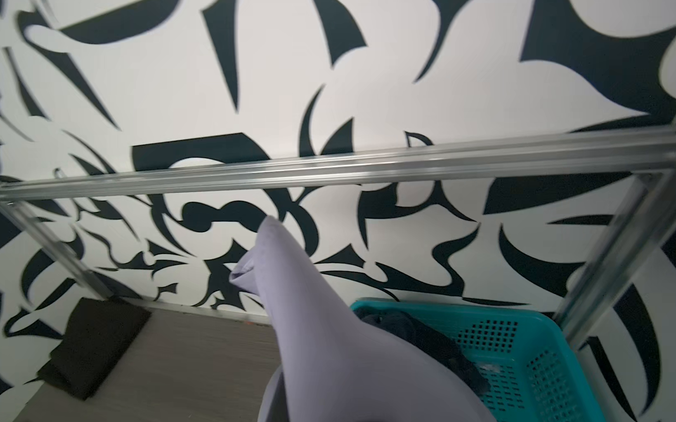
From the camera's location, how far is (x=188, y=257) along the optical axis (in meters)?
0.64

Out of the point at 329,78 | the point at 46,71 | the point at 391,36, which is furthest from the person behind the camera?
the point at 46,71

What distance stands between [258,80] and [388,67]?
16.1cm

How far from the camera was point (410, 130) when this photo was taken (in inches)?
14.59

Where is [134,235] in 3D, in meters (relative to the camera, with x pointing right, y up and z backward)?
(-0.502, -0.057, -0.620)

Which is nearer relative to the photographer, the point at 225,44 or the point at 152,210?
the point at 225,44

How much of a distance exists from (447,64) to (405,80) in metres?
0.04

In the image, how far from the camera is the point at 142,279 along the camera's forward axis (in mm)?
743

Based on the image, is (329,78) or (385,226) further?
(385,226)

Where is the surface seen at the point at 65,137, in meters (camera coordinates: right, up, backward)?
(-0.509, 0.131, -0.461)

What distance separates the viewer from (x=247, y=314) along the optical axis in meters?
0.72

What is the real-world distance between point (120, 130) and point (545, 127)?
23.86 inches

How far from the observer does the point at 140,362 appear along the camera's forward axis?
24.81 inches

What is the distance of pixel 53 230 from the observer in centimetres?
66.6

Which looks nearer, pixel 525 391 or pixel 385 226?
pixel 385 226

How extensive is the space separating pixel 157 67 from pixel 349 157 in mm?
289

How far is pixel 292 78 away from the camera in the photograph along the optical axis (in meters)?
0.35

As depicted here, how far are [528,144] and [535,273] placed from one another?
9.21 inches

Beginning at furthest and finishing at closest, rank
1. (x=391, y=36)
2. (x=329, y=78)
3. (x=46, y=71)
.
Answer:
1. (x=46, y=71)
2. (x=329, y=78)
3. (x=391, y=36)

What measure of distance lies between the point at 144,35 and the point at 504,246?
1.907 ft

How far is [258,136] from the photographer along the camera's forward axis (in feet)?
1.33

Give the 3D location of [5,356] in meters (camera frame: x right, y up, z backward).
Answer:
(-0.855, -0.350, -0.586)

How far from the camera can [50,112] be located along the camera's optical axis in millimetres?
433
